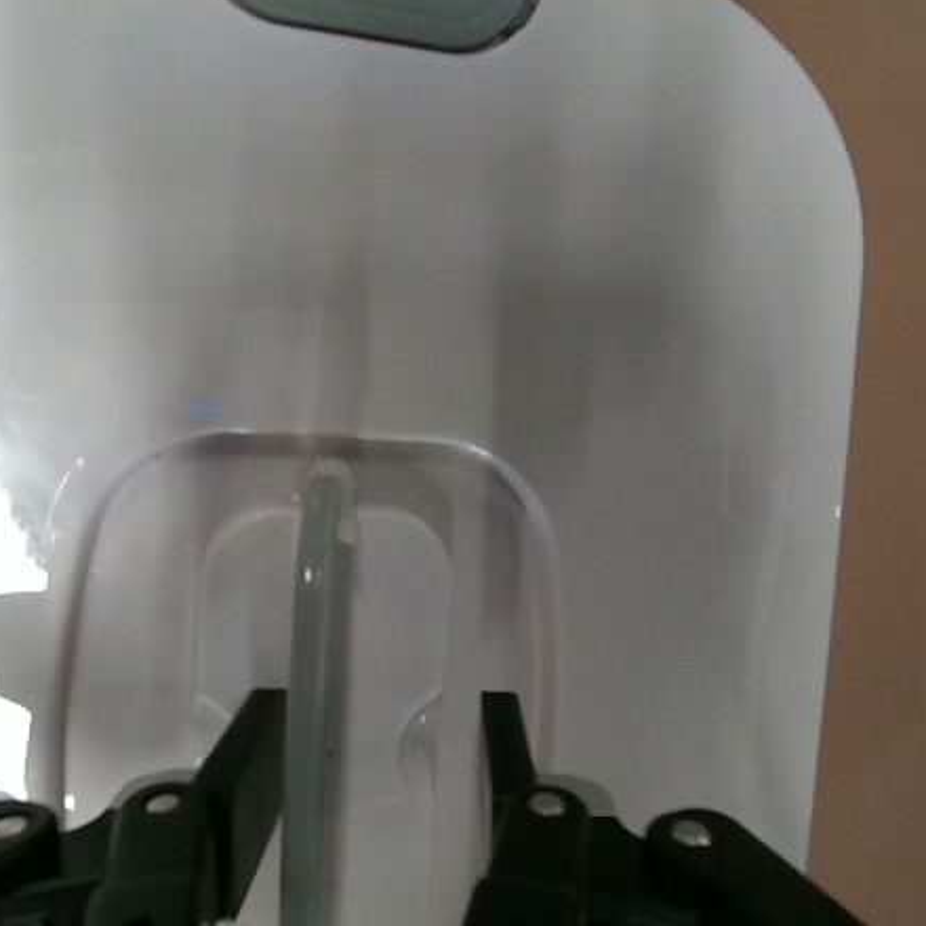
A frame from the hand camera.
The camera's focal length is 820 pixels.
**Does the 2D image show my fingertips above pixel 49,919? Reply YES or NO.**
YES.

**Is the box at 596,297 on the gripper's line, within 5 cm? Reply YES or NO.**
NO.

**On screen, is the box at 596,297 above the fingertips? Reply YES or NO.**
YES.

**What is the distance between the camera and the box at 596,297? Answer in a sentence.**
I'd estimate 16 cm.

